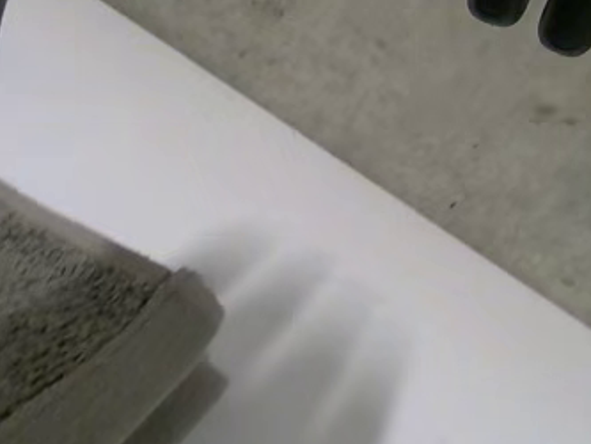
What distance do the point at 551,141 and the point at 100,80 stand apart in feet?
0.972

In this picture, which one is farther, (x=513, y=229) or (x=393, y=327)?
(x=513, y=229)

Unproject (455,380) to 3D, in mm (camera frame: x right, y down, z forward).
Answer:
(69, 69, 305)

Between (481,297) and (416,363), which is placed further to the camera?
(481,297)

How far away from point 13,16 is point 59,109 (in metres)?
0.115

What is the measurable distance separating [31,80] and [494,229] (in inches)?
12.72

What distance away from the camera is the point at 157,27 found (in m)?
0.531

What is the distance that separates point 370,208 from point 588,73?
170 millimetres

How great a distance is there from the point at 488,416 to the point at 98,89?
25.7 centimetres

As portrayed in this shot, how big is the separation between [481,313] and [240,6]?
28.0 centimetres

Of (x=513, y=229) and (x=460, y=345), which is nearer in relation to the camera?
(x=460, y=345)

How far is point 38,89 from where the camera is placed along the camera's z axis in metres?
0.337

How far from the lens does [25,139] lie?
0.287 m

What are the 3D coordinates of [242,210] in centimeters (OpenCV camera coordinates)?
(-2.6, -0.6, 34.2)

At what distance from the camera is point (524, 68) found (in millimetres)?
467

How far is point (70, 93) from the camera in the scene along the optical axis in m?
0.353

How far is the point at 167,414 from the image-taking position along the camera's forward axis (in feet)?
0.642

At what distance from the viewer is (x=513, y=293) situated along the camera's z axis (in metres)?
0.463

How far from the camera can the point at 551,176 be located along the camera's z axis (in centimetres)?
47.9

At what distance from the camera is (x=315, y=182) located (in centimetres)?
44.0

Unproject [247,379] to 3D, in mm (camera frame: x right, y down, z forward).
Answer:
(-15, 50, 227)
